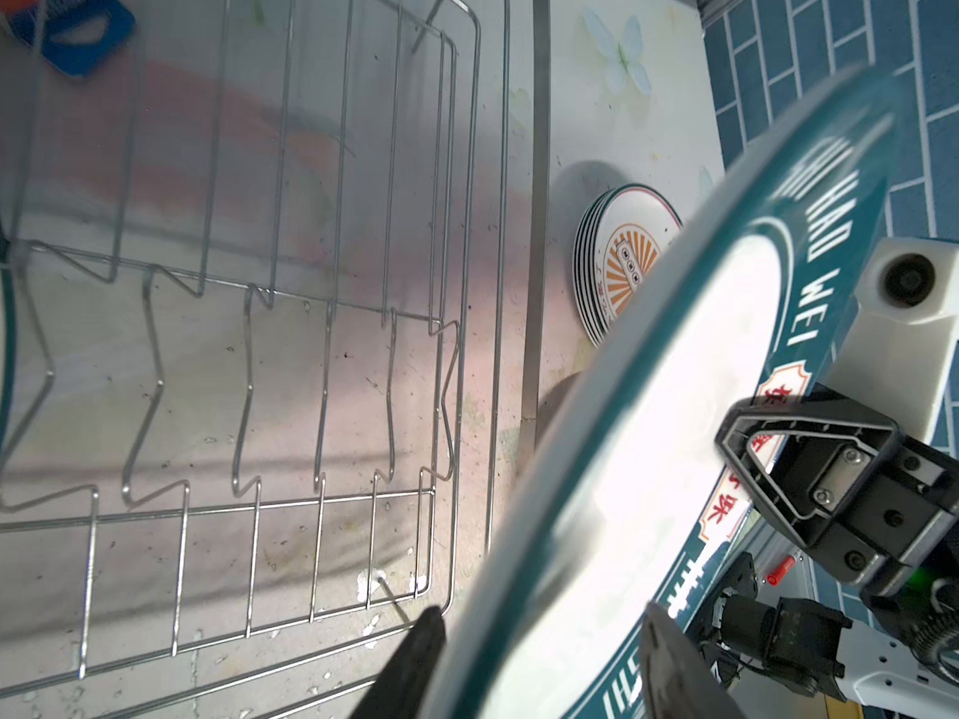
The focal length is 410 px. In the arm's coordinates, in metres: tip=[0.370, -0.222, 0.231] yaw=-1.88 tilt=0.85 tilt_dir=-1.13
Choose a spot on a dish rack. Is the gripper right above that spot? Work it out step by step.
Dish rack: at (278, 247)
Spot straight below the gripper: (309, 493)
Gap right in the picture ~ -0.024 m
Gap up in the picture ~ 0.139 m
Picture right, in the arm's axes = (cos(yaw), sin(yaw)) = (cos(-1.88), sin(-1.88)) = (-0.304, -0.953)
Picture up, in the arm's axes = (-sin(yaw), cos(yaw)) = (0.953, -0.304)
Move = gap right * picture right + gap up * picture up = -0.024 * (-0.304, -0.953) + 0.139 * (0.953, -0.304) = (0.140, -0.019) m
Target = tip + move = (0.370, -0.222) + (0.140, -0.019) = (0.510, -0.241) m
Length of the move = sqrt(0.140**2 + (-0.019)**2) = 0.141 m
Lined up (within 0.02 m)? 0.141 >= 0.02, so no
